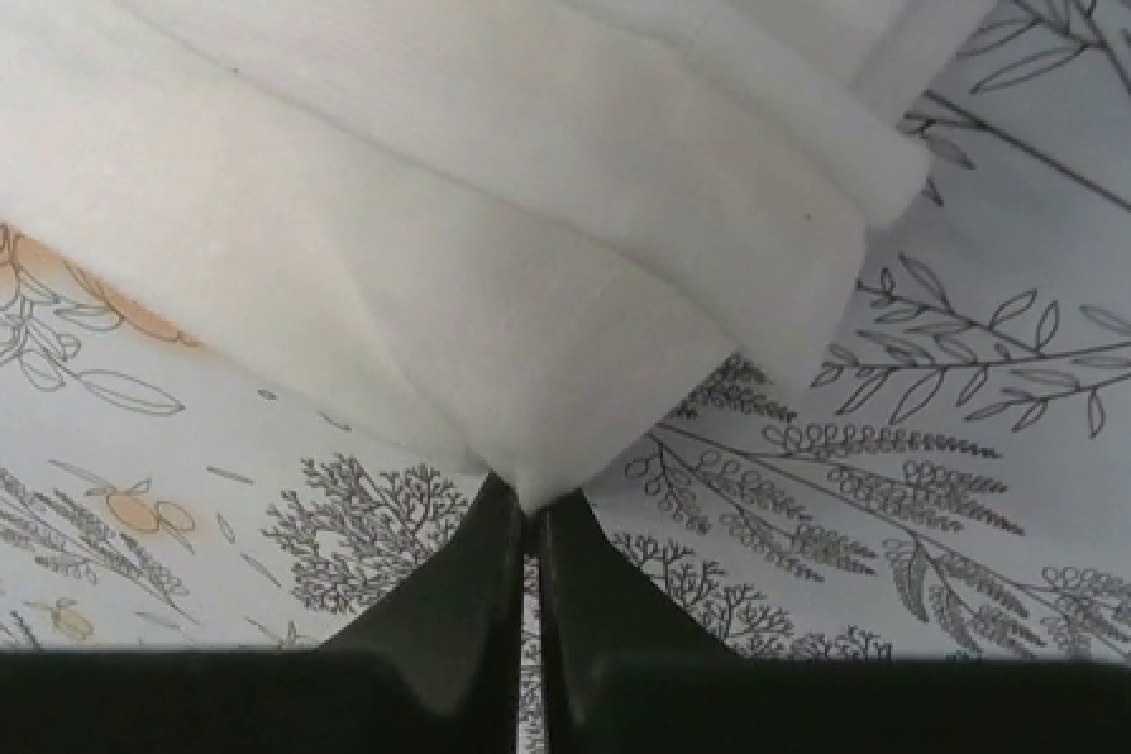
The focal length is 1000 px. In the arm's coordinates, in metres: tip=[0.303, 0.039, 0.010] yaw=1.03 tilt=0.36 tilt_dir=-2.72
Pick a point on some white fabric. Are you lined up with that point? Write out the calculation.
White fabric: pixel (421, 61)
Spot straight below the gripper: (533, 480)
Error right in the picture ≈ -0.011 m
Error up in the picture ≈ 0.066 m
Picture right, in the arm's axes = (cos(yaw), sin(yaw)) = (cos(1.03), sin(1.03)) = (0.515, 0.857)
Picture up, in the arm's axes = (-sin(yaw), cos(yaw)) = (-0.857, 0.515)
Move = error right · picture right + error up · picture up = -0.011 · (0.515, 0.857) + 0.066 · (-0.857, 0.515) = (-0.062, 0.025) m
New position = tip + move = (0.303, 0.039) + (-0.062, 0.025) = (0.241, 0.064) m
Length of the move = √((-0.062)² + 0.025²) = 0.067 m
Lined up (within 0.02 m)? 0.067 ≥ 0.02, so no
